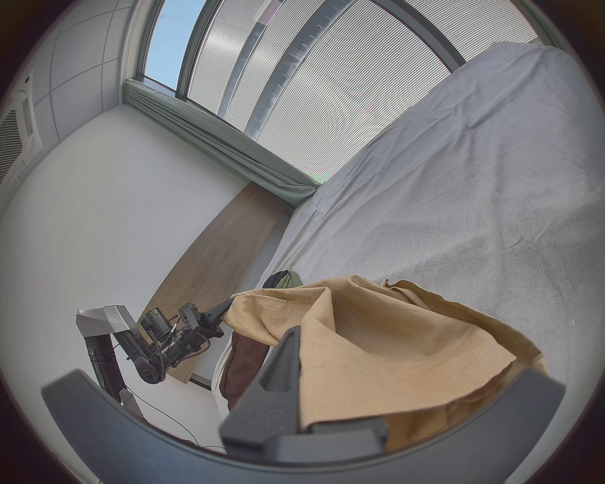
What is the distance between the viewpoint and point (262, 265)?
1.127m

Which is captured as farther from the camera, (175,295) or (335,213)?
(175,295)

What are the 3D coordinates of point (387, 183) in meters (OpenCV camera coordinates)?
(0.245, -0.168, 0.422)

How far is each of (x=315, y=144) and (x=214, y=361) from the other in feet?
5.033

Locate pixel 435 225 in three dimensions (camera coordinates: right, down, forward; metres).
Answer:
(0.216, -0.027, 0.217)

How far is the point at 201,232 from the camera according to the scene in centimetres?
101.9

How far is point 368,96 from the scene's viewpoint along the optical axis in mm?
757

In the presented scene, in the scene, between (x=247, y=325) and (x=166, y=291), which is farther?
(x=166, y=291)

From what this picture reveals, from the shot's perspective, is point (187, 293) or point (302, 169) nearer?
point (187, 293)

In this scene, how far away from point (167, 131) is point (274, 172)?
1240 mm

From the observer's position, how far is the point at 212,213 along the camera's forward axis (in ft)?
3.678

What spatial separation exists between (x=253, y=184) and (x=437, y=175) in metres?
1.367

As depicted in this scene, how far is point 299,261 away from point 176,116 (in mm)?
1640

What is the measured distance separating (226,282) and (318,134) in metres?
1.168

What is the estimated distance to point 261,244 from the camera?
1.164m

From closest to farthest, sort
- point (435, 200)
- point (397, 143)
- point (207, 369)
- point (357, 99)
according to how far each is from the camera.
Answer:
point (435, 200), point (397, 143), point (207, 369), point (357, 99)

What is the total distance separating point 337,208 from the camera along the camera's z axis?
0.625 meters

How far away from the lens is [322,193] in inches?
41.14

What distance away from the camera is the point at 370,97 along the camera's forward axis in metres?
0.756

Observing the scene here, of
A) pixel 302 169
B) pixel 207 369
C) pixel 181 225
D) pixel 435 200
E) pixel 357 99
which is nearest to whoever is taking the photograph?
pixel 435 200

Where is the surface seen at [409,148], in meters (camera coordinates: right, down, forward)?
(0.342, -0.298, 0.417)

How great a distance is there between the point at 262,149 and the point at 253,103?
373 millimetres

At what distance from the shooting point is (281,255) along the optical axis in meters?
0.898
